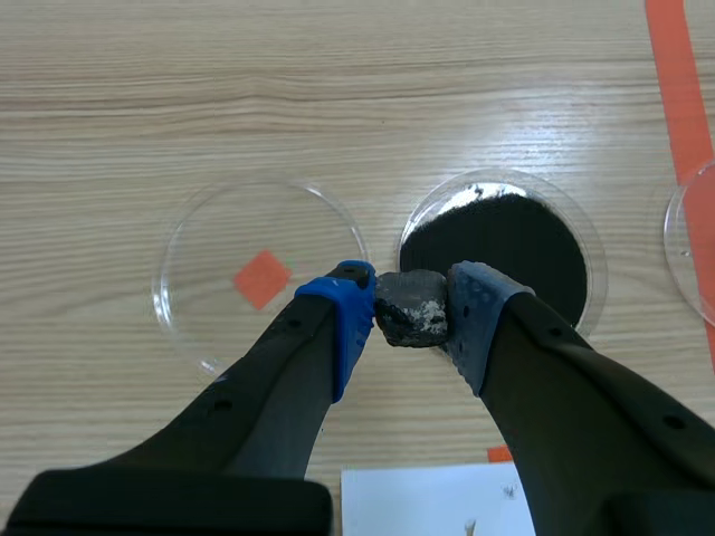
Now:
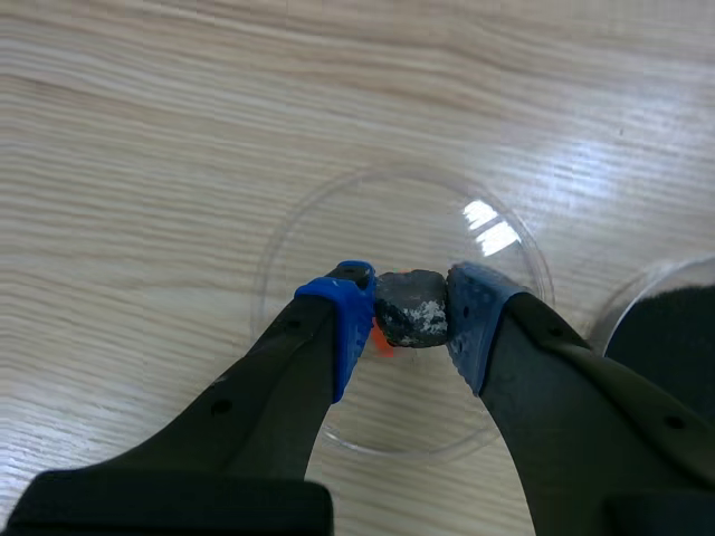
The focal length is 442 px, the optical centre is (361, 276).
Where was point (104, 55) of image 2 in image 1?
[9, 153]
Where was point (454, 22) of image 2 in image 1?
[256, 79]
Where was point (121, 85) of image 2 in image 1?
[26, 171]
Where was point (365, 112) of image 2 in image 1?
[209, 149]
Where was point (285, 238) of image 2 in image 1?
[170, 246]
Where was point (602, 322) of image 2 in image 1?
[404, 245]
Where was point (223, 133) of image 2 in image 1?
[110, 186]
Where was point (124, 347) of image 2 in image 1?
[63, 358]
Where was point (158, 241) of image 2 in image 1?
[75, 273]
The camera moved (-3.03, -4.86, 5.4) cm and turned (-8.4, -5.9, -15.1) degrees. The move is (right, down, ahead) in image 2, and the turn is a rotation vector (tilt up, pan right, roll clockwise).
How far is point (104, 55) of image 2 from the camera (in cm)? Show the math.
In image 1: (9, 153)
Lens distortion: small
With the camera's turn undone = (9, 153) rotated by (8.4, 5.9, 15.1) degrees = (109, 8)
Shift in y = 8 - 55 = -47 px
Pixels from centre = 8 - 276 = -268 px
Depth = (focal length × move down - pixels from centre × move ahead) / shift = (442 × (-4.86) - (-268) × 5.4) / (-47) = (-2148.12 - (-1447.2)) / (-47) = -700.92 / (-47) = 14.9 cm
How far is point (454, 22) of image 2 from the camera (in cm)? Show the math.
In image 1: (256, 79)
Lens distortion: small
With the camera's turn undone = (256, 79) rotated by (8.4, 5.9, 15.1) degrees = (363, -17)
Shift in x = 363 - 454 = -91 px
Pixels from centre = 363 - 361 = 2 px
Depth = (focal length × move right - pixels from centre × move ahead) / shift = (442 × (-3.03) - 2 × 5.4) / (-91) = (-1339.26 - 10.8) / (-91) = -1350.06 / (-91) = 14.8 cm
